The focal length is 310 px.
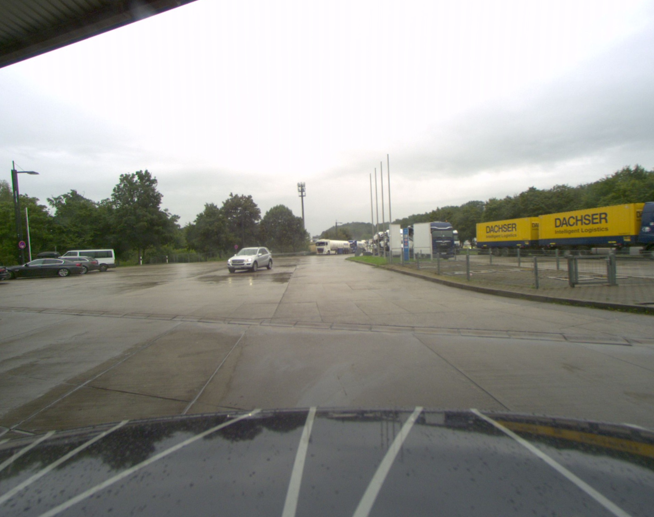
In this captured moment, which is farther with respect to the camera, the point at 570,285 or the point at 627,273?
the point at 627,273

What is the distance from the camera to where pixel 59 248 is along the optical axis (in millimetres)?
36669

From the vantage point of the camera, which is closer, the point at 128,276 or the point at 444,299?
the point at 444,299

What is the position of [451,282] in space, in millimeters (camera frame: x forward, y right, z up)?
(12243, 4711, -907)

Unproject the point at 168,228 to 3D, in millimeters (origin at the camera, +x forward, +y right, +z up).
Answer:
(43386, -22651, 4288)

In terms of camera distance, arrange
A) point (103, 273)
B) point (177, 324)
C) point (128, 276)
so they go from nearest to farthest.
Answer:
point (177, 324) → point (128, 276) → point (103, 273)

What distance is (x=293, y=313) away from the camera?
8.00m

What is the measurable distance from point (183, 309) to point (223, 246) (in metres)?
47.7

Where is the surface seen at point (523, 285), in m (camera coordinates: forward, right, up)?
(10.60, 6.41, -0.88)

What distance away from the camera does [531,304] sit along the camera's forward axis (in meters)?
8.33

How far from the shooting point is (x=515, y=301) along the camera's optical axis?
28.9 ft

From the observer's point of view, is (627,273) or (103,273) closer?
(627,273)

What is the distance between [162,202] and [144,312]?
1670 inches

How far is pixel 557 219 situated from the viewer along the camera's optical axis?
2848 centimetres

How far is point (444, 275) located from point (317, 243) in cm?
5691

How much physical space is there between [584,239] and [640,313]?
24.4m

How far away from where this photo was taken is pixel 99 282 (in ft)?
58.5

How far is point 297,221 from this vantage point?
2570 inches

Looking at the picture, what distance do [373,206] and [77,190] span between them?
75396 millimetres

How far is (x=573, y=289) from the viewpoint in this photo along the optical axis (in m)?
9.04

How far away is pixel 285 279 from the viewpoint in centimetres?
1657

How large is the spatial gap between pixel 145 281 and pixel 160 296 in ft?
25.6

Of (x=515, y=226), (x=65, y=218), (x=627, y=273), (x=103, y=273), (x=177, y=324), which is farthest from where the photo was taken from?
(x=65, y=218)
